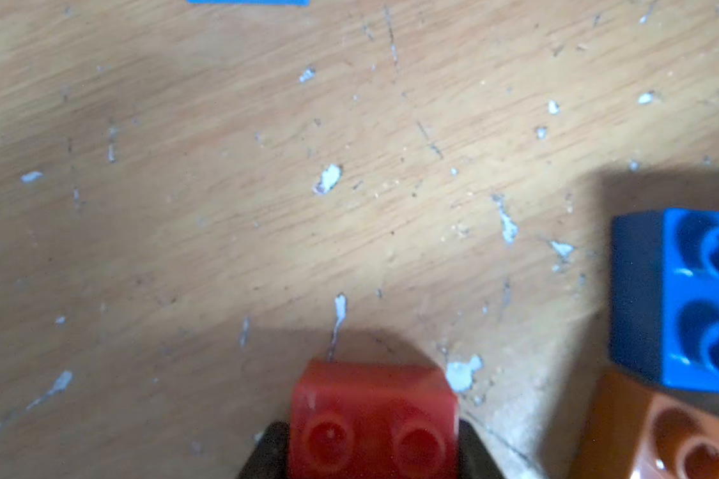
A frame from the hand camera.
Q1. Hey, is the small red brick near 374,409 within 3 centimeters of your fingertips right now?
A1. Yep

